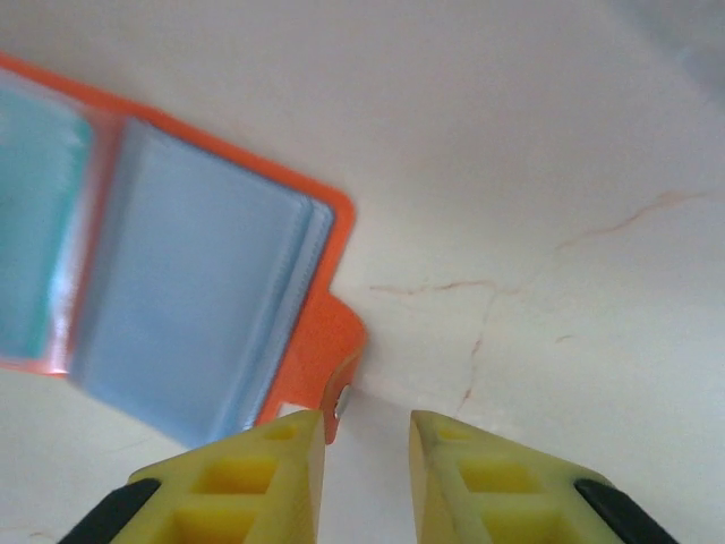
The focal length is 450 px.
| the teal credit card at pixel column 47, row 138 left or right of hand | Left |
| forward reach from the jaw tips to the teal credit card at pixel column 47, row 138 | 6.8 cm |
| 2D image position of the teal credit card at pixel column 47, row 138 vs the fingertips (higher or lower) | Higher |
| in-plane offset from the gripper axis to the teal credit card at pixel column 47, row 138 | Left 9.7 cm, up 4.8 cm |
